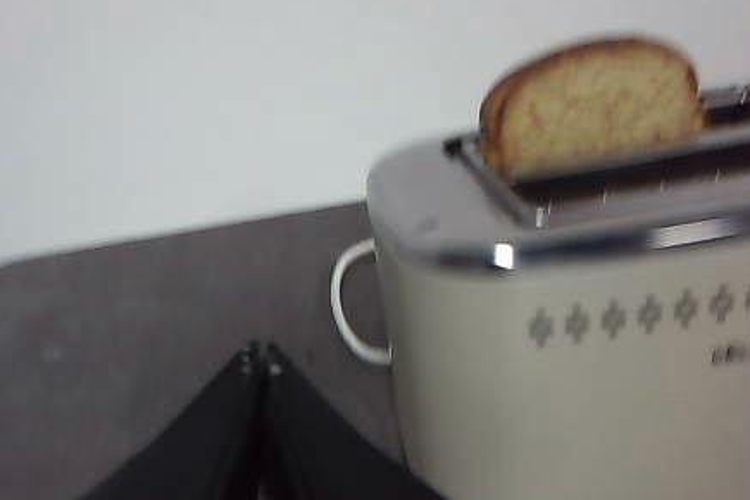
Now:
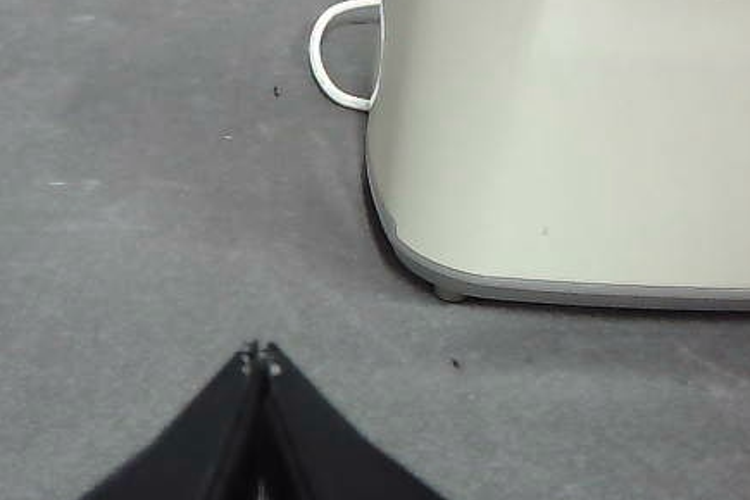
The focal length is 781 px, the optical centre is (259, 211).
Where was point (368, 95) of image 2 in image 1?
[386, 346]
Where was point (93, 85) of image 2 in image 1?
[149, 381]
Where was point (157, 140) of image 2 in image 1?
hidden
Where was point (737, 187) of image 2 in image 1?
[716, 463]
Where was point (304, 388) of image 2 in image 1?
on the gripper
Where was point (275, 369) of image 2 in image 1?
on the gripper
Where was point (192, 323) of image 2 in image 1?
out of view
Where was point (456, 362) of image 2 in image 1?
out of view
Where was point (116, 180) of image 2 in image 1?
hidden
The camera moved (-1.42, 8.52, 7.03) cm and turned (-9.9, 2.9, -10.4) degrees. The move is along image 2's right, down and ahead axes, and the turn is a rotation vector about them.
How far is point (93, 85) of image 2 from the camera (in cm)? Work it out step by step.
Match in image 1: (149, 381)
Lens distortion: small
With the camera's turn undone = (149, 381) rotated by (9.9, -2.9, 10.4) degrees = (95, 219)
Parallax in y = 219 - 85 = 134 px
Pixels from centre = 219 - 211 = 8 px
Depth = (focal length * move down - pixels from centre * move ahead) / parallax = (781 * 8.52 - 8 * 7.03) / 134 = (6654.12 - 56.24) / 134 = 6597.88 / 134 = 49.2 cm
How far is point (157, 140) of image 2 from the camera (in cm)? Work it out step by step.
Match in image 1: hidden, so can't triangulate
Estimated depth ≈ 43.3 cm
